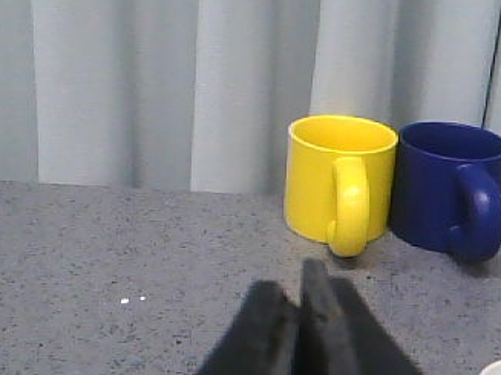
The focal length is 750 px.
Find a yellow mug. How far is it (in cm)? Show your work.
Location: (342, 153)
Edge pixels: (287, 179), (389, 191)
Span in pixels = sqrt((389 - 287)^2 + (191 - 179)^2) = 103 px
Real span ≈ 8.3 cm
Depth = focal length * real span / span in pixels = 750 * 8.3 / 103 = 60.4 cm
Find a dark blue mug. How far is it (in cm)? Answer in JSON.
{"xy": [451, 164], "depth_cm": 57.0}
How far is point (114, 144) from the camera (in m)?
0.68
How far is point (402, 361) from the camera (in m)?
0.09
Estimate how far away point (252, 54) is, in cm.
64.3
